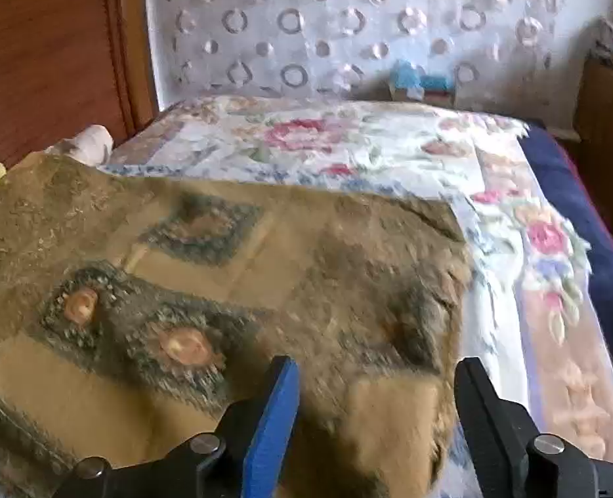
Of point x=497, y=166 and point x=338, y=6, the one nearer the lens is point x=497, y=166.
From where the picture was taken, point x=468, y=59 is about 6 ft away.
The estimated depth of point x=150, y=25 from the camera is 7 ft.
